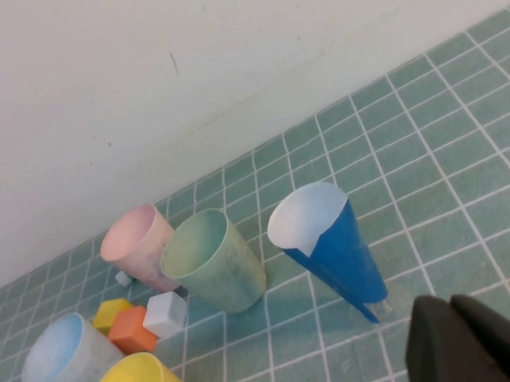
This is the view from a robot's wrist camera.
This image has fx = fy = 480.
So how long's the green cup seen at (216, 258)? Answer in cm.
around 10.7cm
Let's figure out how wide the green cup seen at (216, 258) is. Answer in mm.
It's about 71mm across.
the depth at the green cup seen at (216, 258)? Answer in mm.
It's 420mm away.
